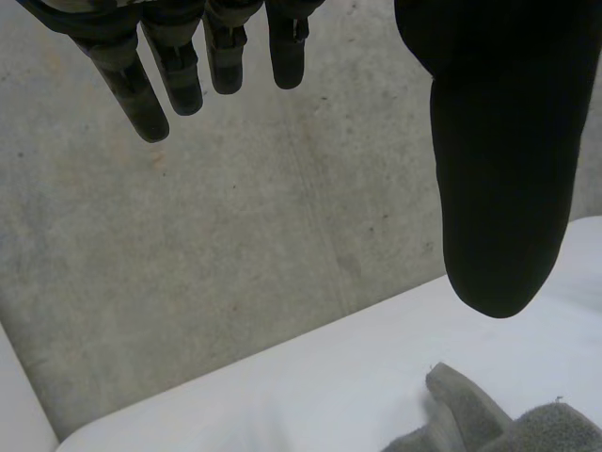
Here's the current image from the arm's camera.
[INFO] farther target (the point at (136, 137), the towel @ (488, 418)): the point at (136, 137)
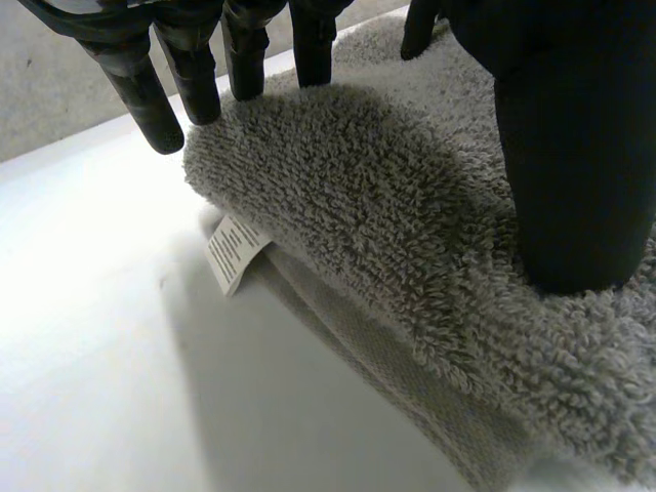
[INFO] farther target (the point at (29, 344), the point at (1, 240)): the point at (1, 240)
